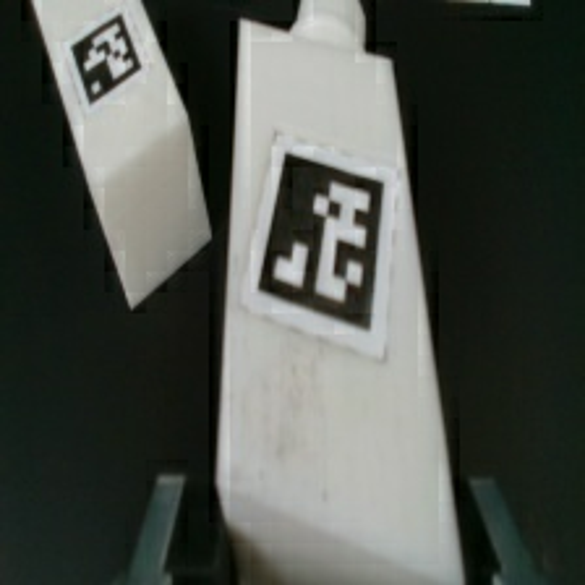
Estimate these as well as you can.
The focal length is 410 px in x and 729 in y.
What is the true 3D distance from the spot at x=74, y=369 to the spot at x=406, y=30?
17.7 cm.
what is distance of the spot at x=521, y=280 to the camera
17.3 cm.
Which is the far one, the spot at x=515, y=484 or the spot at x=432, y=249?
The spot at x=432, y=249.
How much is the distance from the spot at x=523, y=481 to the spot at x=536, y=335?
3.7 cm.
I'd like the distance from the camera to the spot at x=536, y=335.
16.6 cm.
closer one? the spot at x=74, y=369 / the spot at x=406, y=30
The spot at x=74, y=369.
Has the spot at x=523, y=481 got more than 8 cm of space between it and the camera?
Yes.
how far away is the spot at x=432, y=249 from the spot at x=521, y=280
3.7 cm.
